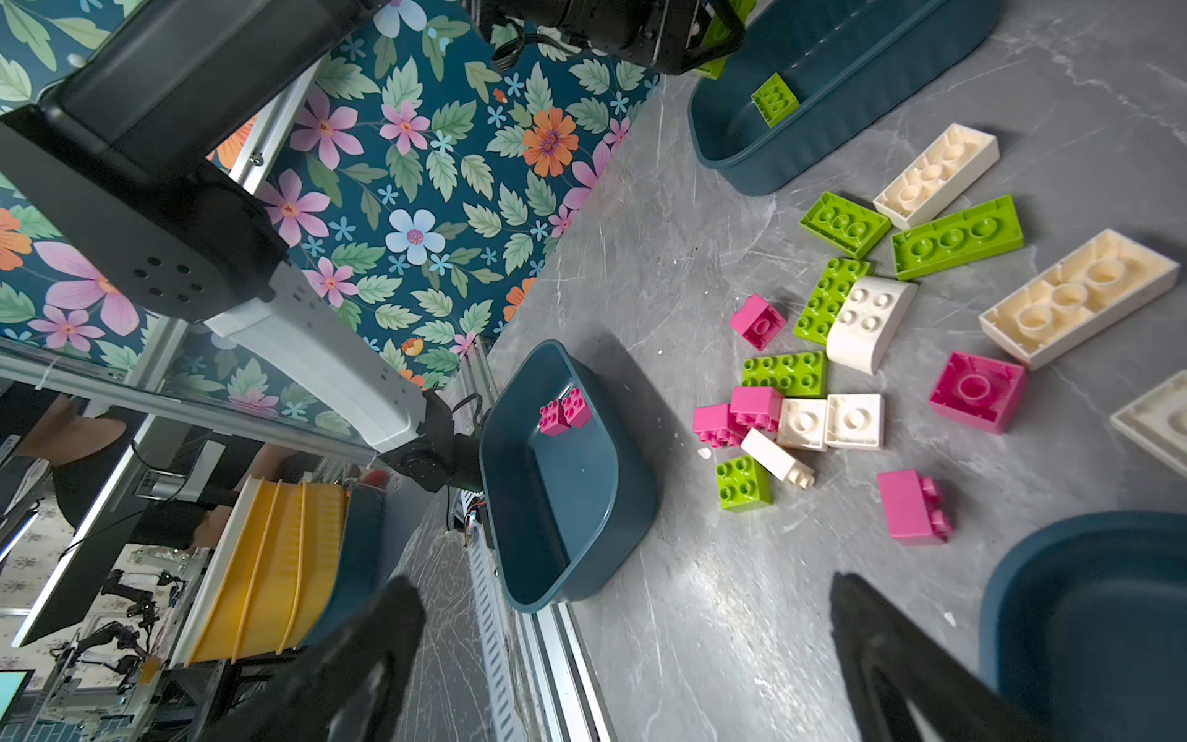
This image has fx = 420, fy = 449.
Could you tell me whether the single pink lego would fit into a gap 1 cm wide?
no
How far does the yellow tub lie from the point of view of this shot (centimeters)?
approx. 62.2 cm
